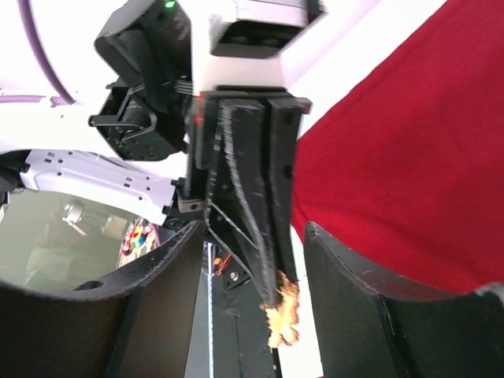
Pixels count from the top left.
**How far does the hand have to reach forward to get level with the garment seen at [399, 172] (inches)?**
The garment seen at [399, 172]: 6.7 in.

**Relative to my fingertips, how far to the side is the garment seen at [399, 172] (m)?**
0.176 m right, roughly.

